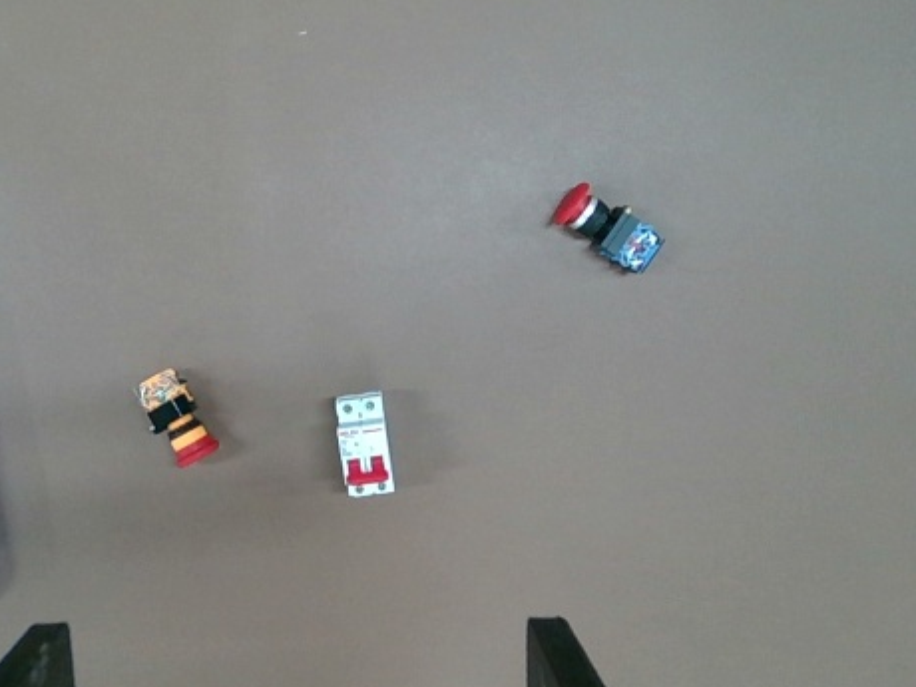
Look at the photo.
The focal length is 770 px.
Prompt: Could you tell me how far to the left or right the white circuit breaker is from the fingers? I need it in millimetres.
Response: right: 23

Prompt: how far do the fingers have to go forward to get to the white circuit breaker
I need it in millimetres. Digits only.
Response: 430

